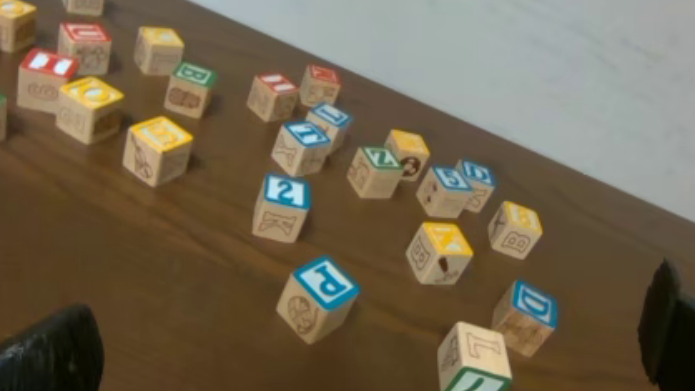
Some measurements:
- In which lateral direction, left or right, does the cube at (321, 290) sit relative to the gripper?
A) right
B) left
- B
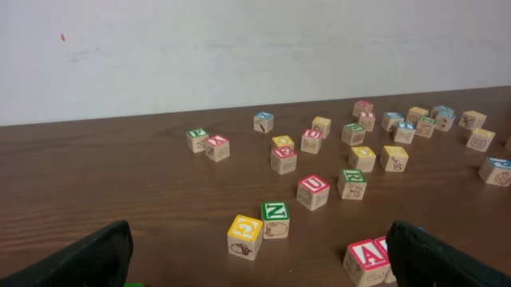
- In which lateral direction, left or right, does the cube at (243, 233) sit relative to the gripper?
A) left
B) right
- A
